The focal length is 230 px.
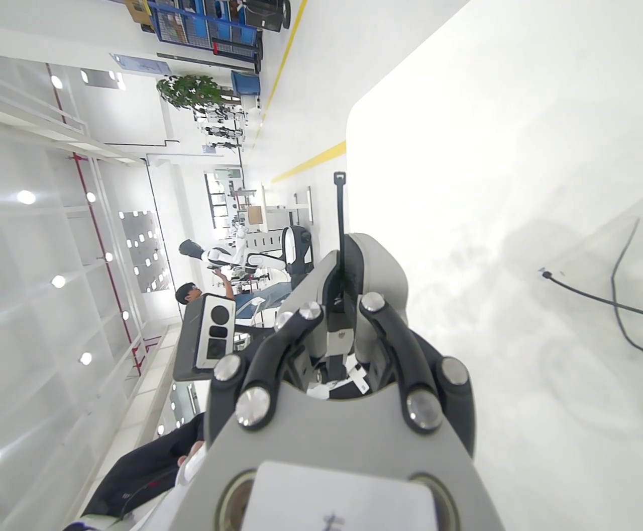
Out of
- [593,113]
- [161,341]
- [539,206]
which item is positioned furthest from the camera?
[161,341]

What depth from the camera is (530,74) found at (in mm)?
184

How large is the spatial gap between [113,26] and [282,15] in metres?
2.965

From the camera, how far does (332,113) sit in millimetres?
2001

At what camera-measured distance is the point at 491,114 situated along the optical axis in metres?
0.214

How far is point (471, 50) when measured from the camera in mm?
224

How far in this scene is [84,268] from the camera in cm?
405.9

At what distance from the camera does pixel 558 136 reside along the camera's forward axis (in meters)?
0.173

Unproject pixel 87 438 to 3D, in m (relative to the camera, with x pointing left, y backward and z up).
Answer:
(4.040, -3.530, -3.028)

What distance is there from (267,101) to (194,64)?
1.393 m

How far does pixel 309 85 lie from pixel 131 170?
5.198m

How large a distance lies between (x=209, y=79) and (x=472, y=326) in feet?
19.750

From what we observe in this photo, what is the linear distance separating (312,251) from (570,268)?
2.971 m

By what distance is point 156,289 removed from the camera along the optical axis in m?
5.419

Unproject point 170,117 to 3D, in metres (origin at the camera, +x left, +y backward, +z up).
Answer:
(3.906, -5.127, 2.992)

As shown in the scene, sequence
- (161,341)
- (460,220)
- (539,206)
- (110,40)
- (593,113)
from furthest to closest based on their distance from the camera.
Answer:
(161,341) > (110,40) > (460,220) > (539,206) > (593,113)

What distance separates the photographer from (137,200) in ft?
16.992

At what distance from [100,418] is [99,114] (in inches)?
229.42

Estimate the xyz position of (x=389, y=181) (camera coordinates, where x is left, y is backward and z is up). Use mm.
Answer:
(-80, -365, 109)

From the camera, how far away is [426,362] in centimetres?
6.8

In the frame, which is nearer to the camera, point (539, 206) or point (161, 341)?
point (539, 206)

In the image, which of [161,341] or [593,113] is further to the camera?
[161,341]

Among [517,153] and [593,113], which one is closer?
[593,113]
